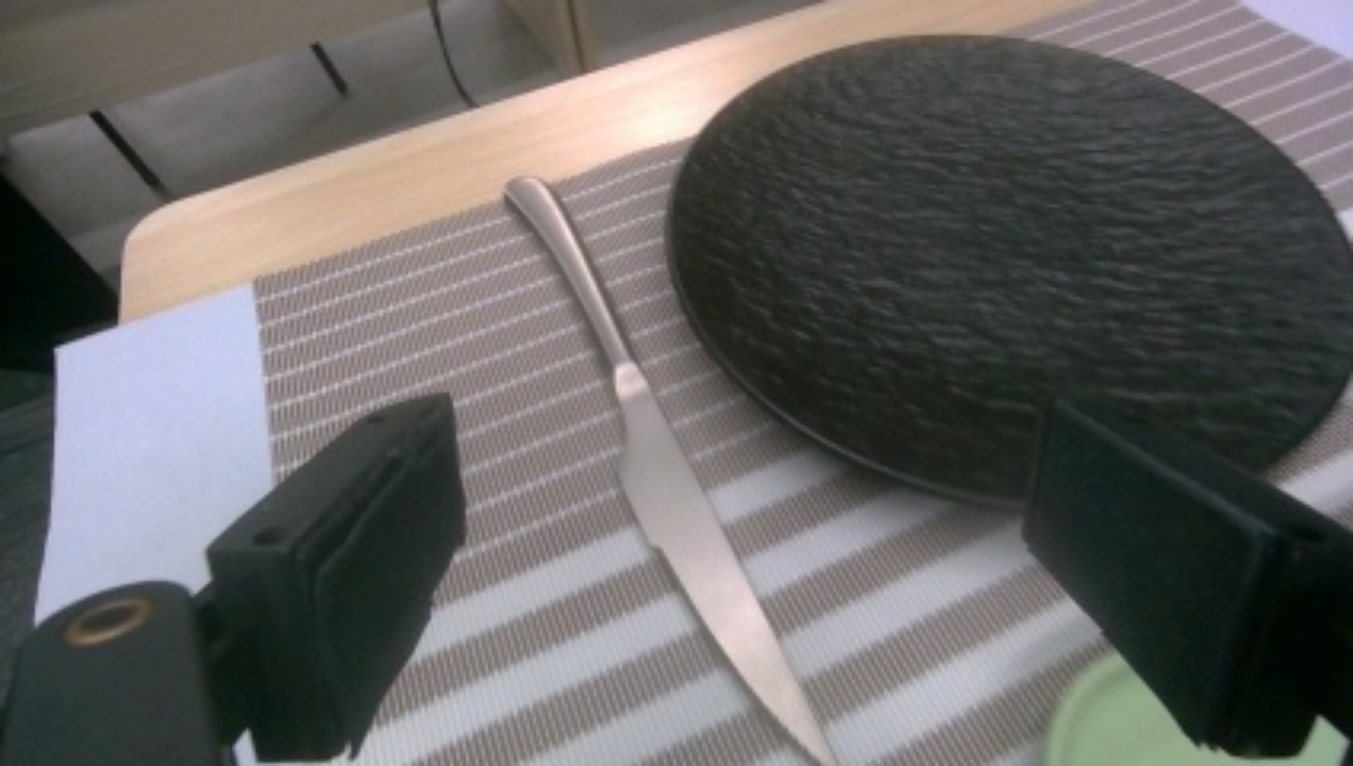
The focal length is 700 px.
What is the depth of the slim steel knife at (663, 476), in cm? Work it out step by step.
Real span ≈ 1.9 cm
Endpoints: (626, 495), (686, 465)
Span in pixels = √((686 − 626)² + (495 − 465)²) = 67 px
Depth = focal length × real span / span in pixels = 700 × 1.9 / 67 = 19.9 cm
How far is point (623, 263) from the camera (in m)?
0.253
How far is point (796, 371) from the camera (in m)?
0.199
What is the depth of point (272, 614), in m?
0.062
